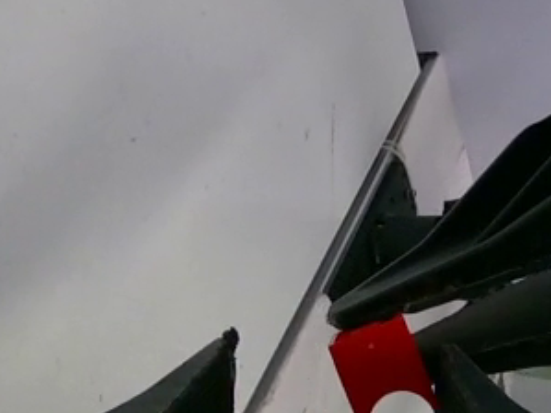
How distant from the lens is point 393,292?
0.491 feet

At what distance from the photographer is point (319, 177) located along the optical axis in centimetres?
58.5

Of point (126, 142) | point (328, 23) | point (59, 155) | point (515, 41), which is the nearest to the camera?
point (59, 155)

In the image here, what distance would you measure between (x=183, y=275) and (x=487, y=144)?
571mm

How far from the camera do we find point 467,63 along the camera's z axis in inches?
32.74

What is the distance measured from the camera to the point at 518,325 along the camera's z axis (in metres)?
0.14

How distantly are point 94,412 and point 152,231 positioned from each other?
10.2cm

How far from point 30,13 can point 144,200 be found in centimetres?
11.0

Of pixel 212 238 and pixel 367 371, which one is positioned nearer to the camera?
pixel 367 371

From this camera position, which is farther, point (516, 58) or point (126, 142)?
point (516, 58)

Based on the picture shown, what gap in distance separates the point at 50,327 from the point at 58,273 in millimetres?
25

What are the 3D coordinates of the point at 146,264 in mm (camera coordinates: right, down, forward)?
(-70, 32, 406)

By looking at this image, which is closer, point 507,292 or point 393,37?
point 507,292

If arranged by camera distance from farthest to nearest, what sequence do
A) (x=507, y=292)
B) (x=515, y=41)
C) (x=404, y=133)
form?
(x=515, y=41) > (x=404, y=133) > (x=507, y=292)

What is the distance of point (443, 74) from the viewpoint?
84.0cm

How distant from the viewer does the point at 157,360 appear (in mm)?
411

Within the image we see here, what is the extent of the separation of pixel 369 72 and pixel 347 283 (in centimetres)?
20.6

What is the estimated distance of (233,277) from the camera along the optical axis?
1.566 feet

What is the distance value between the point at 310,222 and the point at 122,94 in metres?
0.21

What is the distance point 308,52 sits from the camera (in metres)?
0.58

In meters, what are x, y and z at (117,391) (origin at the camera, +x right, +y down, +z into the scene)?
(-0.082, 0.097, 0.382)

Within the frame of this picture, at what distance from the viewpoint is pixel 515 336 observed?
0.464ft

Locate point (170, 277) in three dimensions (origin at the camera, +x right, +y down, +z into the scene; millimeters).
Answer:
(-60, 41, 424)
